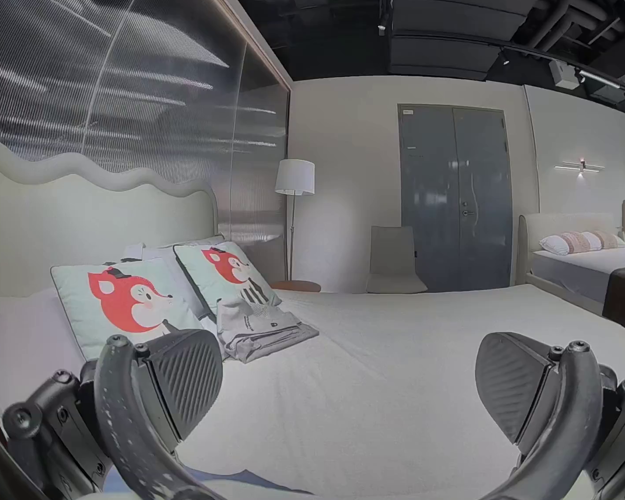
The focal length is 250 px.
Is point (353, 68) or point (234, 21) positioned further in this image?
point (353, 68)

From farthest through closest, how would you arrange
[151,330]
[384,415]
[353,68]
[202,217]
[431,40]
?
[353,68] > [431,40] > [202,217] > [151,330] > [384,415]

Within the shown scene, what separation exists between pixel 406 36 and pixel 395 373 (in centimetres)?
281.3

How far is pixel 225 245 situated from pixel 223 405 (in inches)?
31.33

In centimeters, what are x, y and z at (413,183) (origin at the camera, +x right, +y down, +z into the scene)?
(115.6, -75.4, 264.1)

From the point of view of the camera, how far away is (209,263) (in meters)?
0.979

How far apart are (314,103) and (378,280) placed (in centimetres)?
233.6

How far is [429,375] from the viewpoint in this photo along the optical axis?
22.38 inches

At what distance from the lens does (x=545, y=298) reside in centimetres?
85.7

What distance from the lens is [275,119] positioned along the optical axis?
2550 millimetres

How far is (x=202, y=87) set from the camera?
1343 millimetres

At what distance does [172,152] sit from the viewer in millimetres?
1201

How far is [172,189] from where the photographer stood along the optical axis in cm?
117.9

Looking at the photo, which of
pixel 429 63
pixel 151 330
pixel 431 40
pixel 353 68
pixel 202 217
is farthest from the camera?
pixel 353 68

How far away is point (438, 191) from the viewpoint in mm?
2577

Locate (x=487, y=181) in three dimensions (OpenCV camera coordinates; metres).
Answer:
(2.088, -0.779, 2.399)

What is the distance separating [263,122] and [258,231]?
110.2 centimetres

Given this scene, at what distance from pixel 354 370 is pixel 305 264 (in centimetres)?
239.3

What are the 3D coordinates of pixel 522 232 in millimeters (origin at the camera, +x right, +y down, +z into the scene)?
(2495, -135, 2264)

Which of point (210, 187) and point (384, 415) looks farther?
point (210, 187)

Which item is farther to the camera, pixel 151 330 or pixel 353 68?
pixel 353 68

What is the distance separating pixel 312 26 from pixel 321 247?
3.180 meters

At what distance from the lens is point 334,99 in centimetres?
272.8
